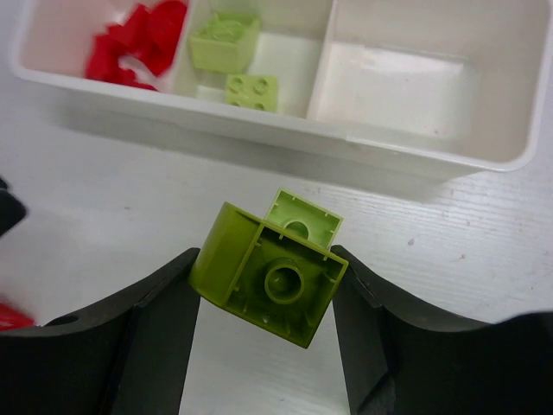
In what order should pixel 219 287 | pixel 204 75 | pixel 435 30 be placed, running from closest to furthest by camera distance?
1. pixel 219 287
2. pixel 435 30
3. pixel 204 75

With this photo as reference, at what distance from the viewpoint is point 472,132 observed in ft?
0.705

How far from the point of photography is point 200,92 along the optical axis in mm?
240

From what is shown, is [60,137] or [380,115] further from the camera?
[60,137]

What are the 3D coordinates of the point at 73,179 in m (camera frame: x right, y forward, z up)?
(-0.152, 0.252, 0.023)

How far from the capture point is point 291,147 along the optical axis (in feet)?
0.733

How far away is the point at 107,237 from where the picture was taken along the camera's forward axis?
244 millimetres

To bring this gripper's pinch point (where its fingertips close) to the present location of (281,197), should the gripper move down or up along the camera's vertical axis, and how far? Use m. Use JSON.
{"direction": "up", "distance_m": 0.025}

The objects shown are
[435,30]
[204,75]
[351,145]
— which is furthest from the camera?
[204,75]

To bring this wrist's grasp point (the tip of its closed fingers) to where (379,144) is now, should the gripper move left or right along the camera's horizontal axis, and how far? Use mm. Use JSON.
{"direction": "right", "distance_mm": 55}

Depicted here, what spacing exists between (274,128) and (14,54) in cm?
15.9

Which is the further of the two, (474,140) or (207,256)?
(474,140)

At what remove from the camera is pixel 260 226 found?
0.112 m

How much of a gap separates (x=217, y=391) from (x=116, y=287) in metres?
0.100

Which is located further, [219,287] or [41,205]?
[41,205]

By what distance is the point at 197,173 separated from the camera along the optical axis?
0.789 feet

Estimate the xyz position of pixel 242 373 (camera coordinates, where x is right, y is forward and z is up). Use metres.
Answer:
(-0.023, 0.223, -0.107)

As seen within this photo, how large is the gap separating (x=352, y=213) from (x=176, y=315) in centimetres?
14.6

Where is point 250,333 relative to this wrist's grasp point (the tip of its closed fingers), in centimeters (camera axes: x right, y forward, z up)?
(-1.3, 7.6, -6.2)

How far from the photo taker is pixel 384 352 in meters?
0.071

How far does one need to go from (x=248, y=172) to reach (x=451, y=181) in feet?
0.439

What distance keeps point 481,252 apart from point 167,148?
0.730 feet

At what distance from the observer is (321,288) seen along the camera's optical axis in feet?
0.379

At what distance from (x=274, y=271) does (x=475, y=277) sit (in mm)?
159

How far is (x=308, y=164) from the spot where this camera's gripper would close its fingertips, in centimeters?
10.0

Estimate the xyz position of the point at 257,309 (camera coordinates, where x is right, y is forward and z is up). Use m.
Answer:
(-0.007, 0.114, -0.034)

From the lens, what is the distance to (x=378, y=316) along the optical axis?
76 mm
